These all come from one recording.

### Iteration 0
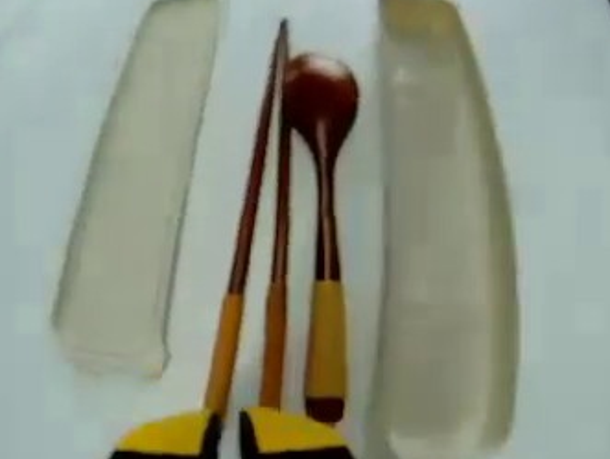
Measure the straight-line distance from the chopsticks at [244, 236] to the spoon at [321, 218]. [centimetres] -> about 3.4 centimeters
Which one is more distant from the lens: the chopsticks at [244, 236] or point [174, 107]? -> point [174, 107]

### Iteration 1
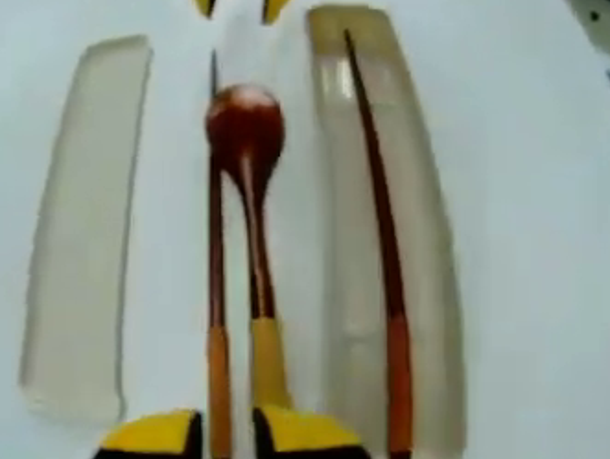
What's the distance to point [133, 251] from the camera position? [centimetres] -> about 16.8 centimeters
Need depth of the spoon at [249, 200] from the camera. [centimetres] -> about 17.0 centimeters
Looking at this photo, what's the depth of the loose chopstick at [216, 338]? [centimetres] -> about 14.9 centimeters
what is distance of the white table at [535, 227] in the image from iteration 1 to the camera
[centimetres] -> about 16.9 centimeters
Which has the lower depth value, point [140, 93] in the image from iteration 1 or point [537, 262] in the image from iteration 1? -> point [537, 262] in the image from iteration 1
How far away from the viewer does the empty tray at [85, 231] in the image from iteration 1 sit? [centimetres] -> about 17.2 centimeters
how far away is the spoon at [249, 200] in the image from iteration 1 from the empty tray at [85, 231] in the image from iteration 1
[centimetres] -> about 8.6 centimeters
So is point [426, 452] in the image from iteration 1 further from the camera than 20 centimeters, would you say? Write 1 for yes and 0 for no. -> 0
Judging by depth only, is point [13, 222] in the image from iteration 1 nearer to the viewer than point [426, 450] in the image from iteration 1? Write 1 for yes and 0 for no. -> 0
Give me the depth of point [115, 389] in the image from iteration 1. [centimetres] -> about 14.2 centimeters
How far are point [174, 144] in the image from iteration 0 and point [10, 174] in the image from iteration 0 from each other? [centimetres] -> about 10.9 centimeters
